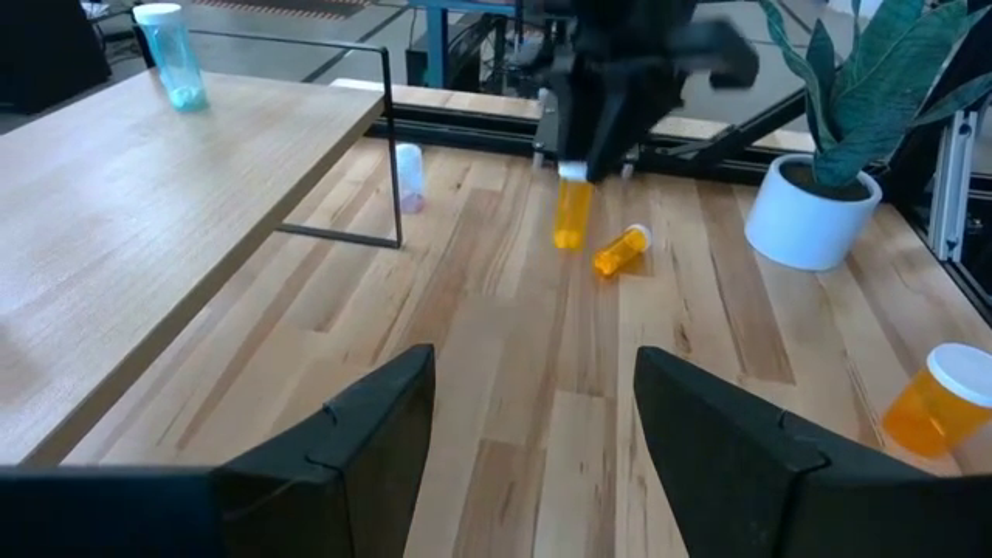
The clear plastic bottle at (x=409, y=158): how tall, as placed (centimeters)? approximately 6.1 cm
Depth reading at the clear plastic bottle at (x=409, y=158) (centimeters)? approximately 50.0 cm
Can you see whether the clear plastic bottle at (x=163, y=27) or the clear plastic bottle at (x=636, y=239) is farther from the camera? the clear plastic bottle at (x=636, y=239)
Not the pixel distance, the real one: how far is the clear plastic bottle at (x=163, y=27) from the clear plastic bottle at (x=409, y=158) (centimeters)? approximately 22.8 cm
